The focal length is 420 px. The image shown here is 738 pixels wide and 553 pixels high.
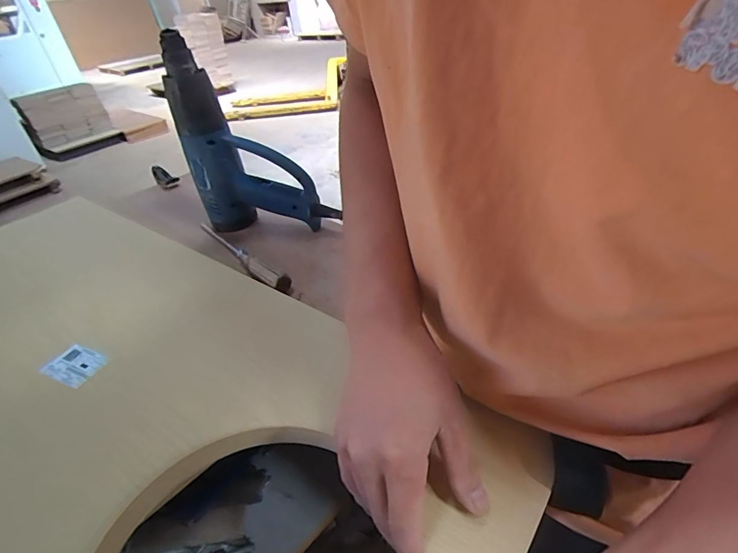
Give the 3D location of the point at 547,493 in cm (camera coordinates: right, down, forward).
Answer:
(12.1, 14.6, 28.2)

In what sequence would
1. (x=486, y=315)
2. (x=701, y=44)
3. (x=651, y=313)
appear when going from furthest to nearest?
(x=486, y=315) → (x=651, y=313) → (x=701, y=44)

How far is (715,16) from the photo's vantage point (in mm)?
122

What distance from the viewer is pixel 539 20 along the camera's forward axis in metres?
0.17

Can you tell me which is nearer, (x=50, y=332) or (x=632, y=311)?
(x=632, y=311)

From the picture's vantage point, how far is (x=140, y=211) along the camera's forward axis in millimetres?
720

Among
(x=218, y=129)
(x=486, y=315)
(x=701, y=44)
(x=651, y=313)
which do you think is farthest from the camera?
(x=218, y=129)

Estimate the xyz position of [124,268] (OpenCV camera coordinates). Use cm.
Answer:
(-46.3, -1.5, 81.2)

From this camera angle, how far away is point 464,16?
0.631 ft

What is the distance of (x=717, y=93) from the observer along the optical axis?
13.1cm

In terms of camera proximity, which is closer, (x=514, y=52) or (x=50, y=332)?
(x=514, y=52)

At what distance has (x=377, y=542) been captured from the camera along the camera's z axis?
3.613 feet

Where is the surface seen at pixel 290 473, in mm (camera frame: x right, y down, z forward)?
(-136, 342, 742)

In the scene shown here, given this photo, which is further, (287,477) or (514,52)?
(287,477)

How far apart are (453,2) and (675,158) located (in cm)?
11.8

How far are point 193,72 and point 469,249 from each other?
0.46 metres

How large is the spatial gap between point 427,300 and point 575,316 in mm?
111

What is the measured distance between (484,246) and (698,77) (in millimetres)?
130

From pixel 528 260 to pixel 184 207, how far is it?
2.240 feet

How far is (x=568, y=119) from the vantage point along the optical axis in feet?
0.59

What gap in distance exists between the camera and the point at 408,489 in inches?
9.88

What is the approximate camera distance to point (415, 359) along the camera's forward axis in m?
0.28

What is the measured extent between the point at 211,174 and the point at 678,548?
1.982ft
